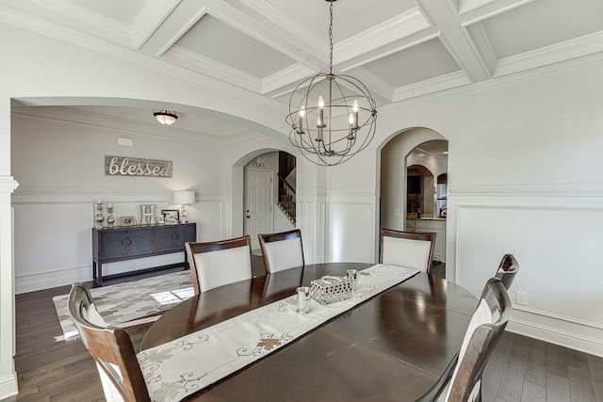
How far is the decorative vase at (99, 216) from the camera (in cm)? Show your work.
Edges: (99, 202), (99, 227)
True span ≈ 39.5 cm
Span in pixels = 227 - 202 = 25 px
Focal length ≈ 280 px
Distance = focal length · true span / span in pixels = 280 · 39.5 / 25 = 442.4 cm
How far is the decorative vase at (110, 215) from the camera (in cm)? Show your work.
Edges: (110, 203), (110, 226)
True span ≈ 37.0 cm
Span in pixels = 226 - 203 = 23 px
Distance = focal length · true span / span in pixels = 280 · 37.0 / 23 = 450.4 cm
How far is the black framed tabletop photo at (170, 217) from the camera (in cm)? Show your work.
Edges: (161, 215), (179, 215)
True span ≈ 33.9 cm
Span in pixels = 179 - 161 = 18 px
Distance = focal length · true span / span in pixels = 280 · 33.9 / 18 = 527.3 cm
